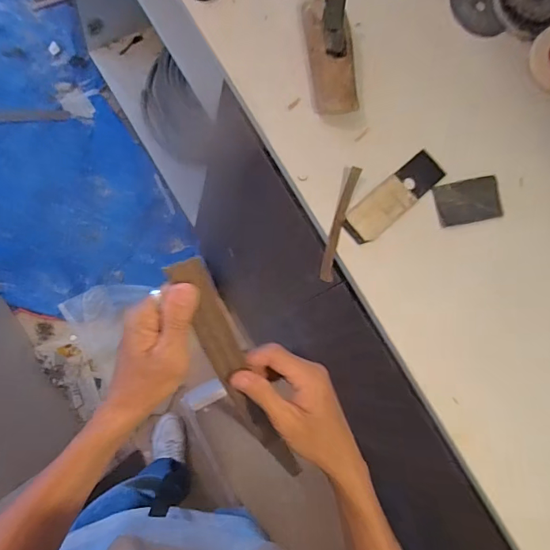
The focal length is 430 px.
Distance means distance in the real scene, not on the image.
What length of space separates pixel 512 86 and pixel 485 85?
5.6 centimetres

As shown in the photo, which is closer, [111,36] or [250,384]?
[250,384]

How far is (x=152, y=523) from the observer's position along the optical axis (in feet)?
1.38

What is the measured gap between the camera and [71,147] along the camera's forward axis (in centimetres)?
147.7

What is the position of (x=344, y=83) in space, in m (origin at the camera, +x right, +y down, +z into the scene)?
(0.091, -0.259, 0.641)

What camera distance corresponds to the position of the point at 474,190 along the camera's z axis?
2.178 ft

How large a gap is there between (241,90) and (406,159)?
258 mm

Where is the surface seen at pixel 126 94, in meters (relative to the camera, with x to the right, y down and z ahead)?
(-0.515, -0.605, 1.501)

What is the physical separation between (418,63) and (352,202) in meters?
0.23

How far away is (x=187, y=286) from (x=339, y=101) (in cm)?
43.9

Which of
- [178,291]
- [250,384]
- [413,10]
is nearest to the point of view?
[178,291]

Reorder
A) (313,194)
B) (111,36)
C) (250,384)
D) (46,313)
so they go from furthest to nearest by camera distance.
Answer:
(111,36) → (46,313) → (313,194) → (250,384)

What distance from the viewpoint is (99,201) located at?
1443 mm

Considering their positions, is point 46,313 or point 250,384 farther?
point 46,313

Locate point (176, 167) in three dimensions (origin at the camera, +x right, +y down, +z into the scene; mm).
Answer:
(-342, -355, 1475)

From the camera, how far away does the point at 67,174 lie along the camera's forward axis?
4.771 ft

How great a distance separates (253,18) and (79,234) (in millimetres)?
999

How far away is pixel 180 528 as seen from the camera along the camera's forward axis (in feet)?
1.42

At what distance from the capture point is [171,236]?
1.45m

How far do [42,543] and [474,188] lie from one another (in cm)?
68.2

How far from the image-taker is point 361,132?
2.129ft

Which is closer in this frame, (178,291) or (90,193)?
(178,291)

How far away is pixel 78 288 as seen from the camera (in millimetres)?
1335
